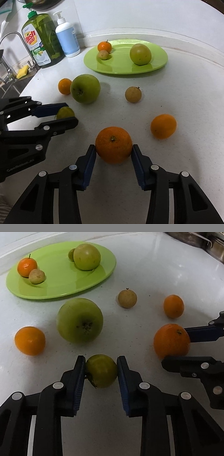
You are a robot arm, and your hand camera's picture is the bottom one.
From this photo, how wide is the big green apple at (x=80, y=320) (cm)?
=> 4.8 cm
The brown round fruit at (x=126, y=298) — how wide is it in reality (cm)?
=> 2.6 cm
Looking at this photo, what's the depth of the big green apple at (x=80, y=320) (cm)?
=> 13.1 cm
